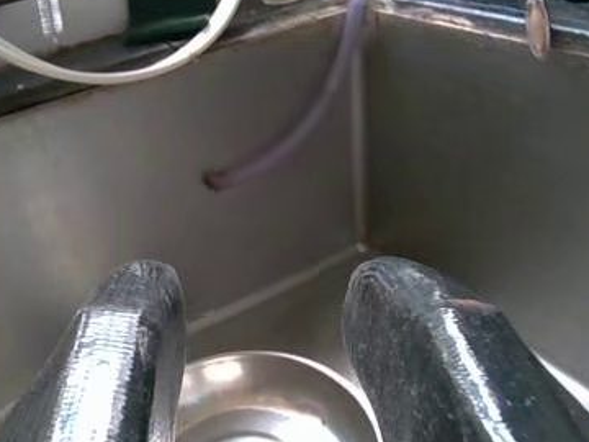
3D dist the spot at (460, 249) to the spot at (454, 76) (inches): 5.2
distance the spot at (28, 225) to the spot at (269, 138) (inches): 7.6
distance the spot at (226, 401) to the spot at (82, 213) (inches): 6.6
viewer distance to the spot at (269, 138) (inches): 20.1
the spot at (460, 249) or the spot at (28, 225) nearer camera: spot at (28, 225)
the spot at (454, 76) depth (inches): 17.8
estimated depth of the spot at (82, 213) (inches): 17.4
